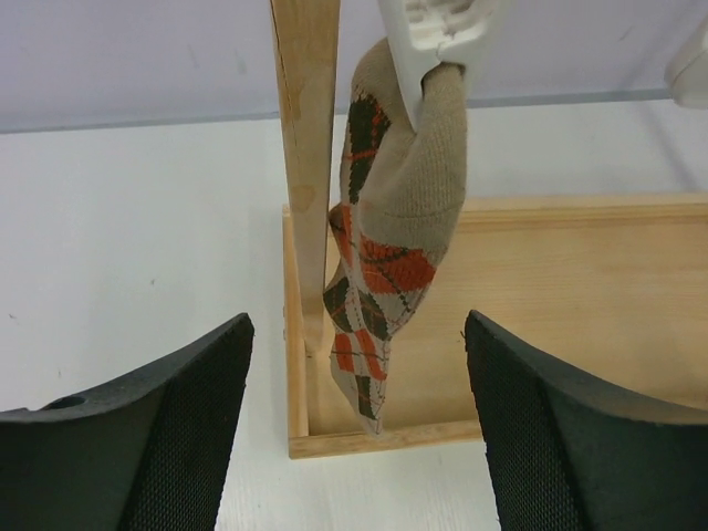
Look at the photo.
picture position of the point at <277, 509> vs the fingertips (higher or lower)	lower
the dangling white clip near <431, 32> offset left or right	right 0.6 inches
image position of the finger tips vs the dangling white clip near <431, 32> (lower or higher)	lower
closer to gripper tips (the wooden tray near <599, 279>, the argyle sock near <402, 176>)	the argyle sock
